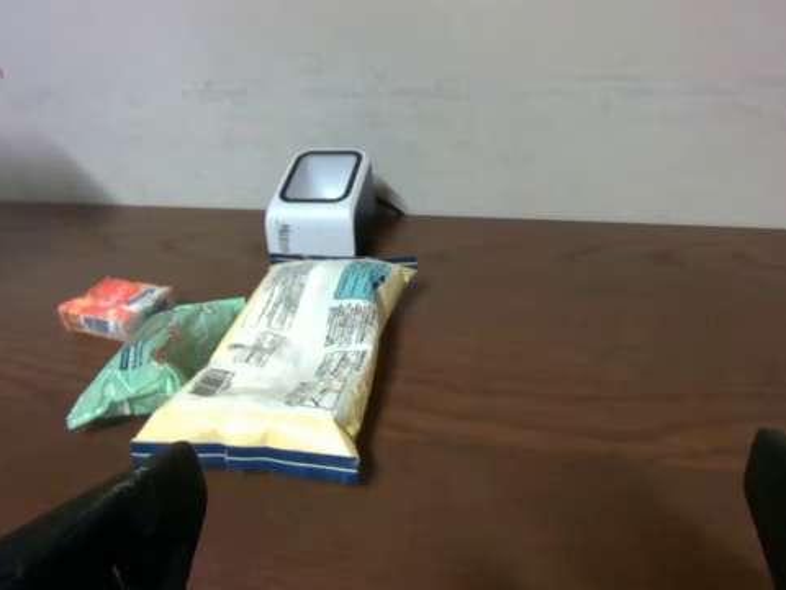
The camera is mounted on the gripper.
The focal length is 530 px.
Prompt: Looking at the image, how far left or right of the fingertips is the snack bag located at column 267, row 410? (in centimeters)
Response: left by 11.1 centimeters

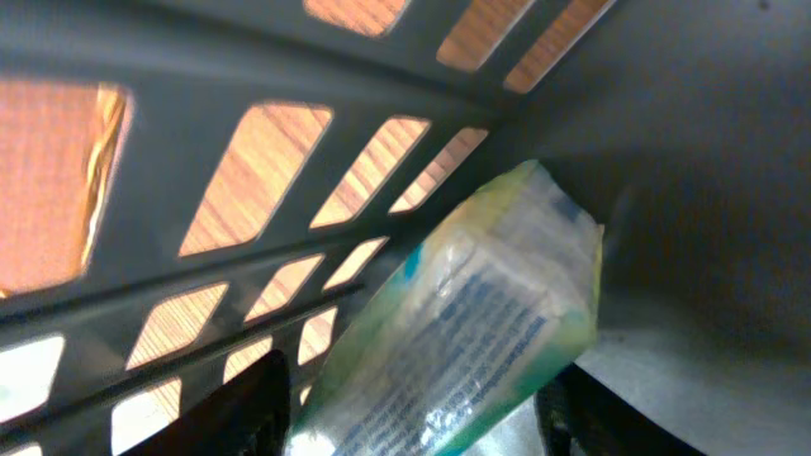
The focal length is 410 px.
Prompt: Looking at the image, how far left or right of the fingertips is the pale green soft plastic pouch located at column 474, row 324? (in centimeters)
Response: right by 1.1 centimeters

